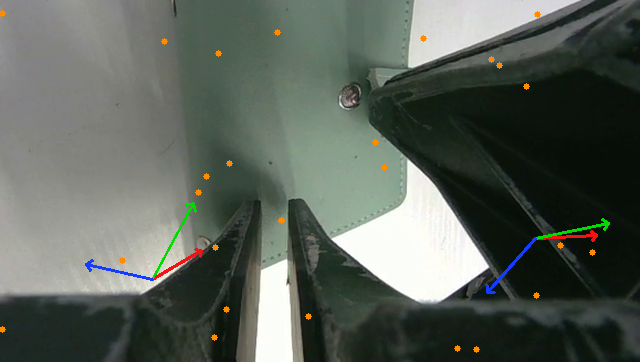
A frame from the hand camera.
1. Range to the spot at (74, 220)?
Approximately 12.7 centimetres.
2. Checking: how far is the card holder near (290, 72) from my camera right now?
Approximately 13.7 centimetres.
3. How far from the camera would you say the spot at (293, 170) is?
Approximately 15.3 centimetres.
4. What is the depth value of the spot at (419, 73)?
Approximately 11.6 centimetres.
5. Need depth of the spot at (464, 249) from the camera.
Approximately 25.7 centimetres.
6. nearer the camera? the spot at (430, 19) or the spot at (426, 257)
The spot at (430, 19).
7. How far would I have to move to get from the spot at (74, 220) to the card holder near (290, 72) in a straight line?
Approximately 7.3 centimetres.
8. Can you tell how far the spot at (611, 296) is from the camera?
Approximately 8.2 centimetres.
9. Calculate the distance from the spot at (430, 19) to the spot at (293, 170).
Approximately 8.1 centimetres.
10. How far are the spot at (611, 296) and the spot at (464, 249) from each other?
Approximately 17.8 centimetres.
